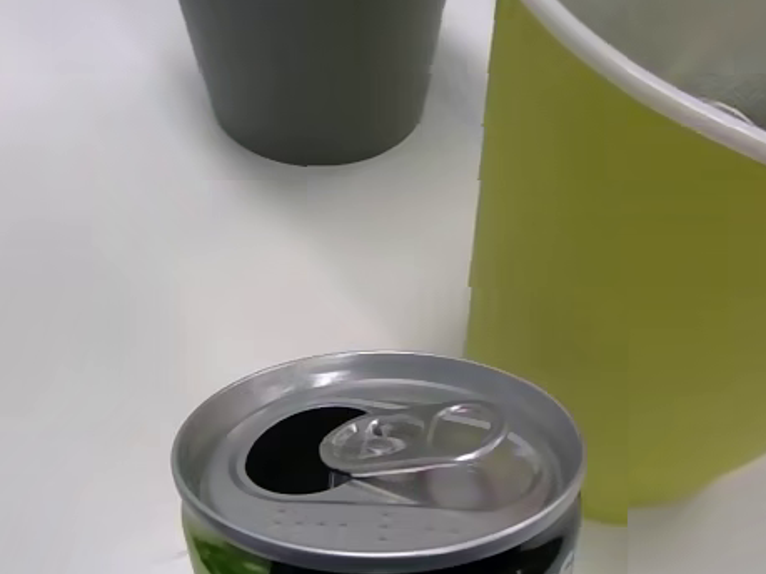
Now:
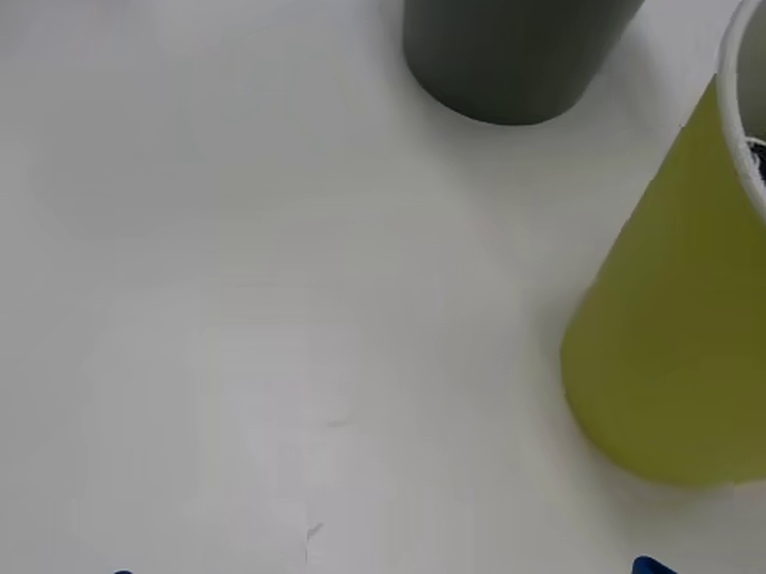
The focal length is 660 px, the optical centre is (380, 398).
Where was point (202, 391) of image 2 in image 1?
[18, 547]
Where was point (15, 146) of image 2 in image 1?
out of view
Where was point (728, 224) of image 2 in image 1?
[565, 112]
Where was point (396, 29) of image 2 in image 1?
[205, 100]
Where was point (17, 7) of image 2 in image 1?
out of view
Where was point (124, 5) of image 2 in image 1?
out of view
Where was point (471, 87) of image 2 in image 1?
[291, 131]
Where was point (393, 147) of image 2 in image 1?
[221, 215]
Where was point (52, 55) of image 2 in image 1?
out of view
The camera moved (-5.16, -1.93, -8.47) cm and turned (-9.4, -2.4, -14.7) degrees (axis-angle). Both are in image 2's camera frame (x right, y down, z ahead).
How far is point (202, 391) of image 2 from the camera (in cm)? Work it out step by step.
In image 1: (18, 547)
Lens distortion: small
Corrected for the turn = (18, 547) rotated by (9.4, 2.4, 14.7) degrees = (46, 346)
Disparity in x = 46 - 202 = -156 px
Pixels from centre = 46 - 380 = -334 px
Depth = (focal length × move right - pixels from centre × move ahead) / disparity = (660 × (-5.16) - (-334) × (-8.47)) / (-156) = (-3405.6 - 2828.98) / (-156) = -6234.58 / (-156) = 40.0 cm
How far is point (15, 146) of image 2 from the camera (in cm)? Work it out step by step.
In image 1: out of view, so can't triangulate
Depth by eye ≈ 42.6 cm
